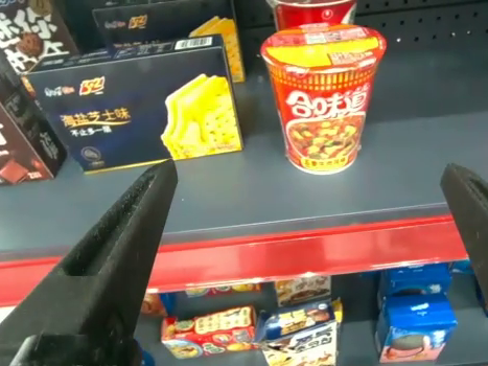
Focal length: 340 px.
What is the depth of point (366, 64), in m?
0.234
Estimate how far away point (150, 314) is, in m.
0.651
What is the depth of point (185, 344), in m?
0.564
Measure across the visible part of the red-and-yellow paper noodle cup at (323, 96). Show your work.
Real span ≈ 12.2 cm
Edge pixels: (323, 27), (323, 173)
Apparent span = 173 - 27 = 146 px
